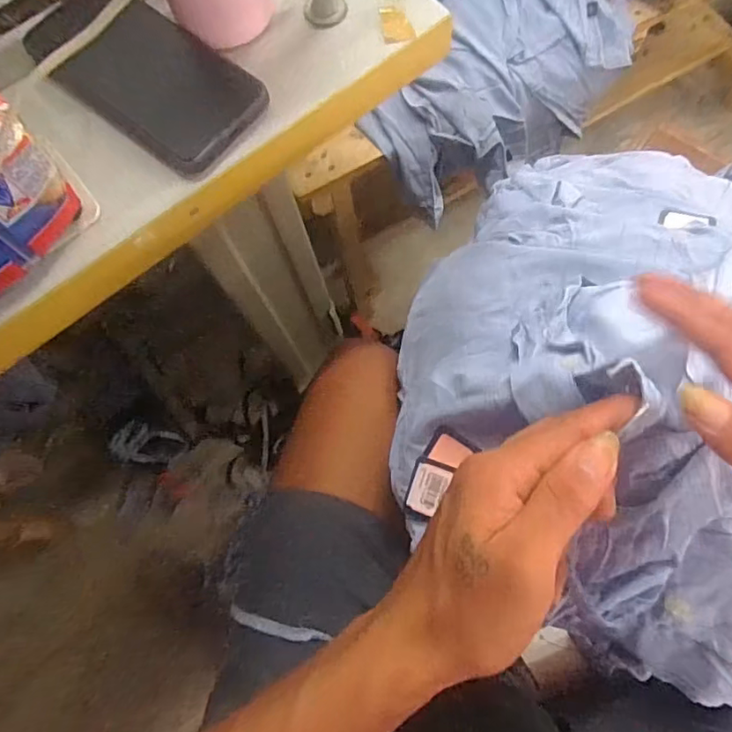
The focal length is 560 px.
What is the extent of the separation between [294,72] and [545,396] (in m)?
0.277

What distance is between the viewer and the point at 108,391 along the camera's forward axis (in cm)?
108.3

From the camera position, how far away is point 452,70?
667 millimetres

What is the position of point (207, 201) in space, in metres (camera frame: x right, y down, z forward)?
(-0.104, -0.110, 0.376)

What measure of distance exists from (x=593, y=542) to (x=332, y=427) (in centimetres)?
25.0

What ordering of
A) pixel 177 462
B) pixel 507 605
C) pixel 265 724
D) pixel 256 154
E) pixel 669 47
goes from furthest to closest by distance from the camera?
pixel 669 47, pixel 177 462, pixel 256 154, pixel 265 724, pixel 507 605

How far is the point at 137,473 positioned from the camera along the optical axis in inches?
41.47

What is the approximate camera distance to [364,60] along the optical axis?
384mm

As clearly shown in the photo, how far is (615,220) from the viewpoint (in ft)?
1.555

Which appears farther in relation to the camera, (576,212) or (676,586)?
(576,212)

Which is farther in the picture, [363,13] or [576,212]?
[576,212]

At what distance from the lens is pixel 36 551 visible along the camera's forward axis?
101.0 centimetres

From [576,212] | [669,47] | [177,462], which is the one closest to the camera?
[576,212]

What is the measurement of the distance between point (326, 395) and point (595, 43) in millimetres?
572

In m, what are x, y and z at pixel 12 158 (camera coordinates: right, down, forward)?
(-0.186, -0.110, 0.307)

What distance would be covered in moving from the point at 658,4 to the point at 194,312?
0.926 m

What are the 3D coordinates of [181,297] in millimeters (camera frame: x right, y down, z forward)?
(-361, -137, 1126)

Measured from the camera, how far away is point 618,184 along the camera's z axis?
499mm

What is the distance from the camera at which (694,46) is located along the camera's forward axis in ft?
3.657

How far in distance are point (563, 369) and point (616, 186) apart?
0.261 m

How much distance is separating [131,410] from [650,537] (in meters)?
0.942

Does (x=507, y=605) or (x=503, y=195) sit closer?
(x=507, y=605)

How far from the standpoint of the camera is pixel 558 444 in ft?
0.824
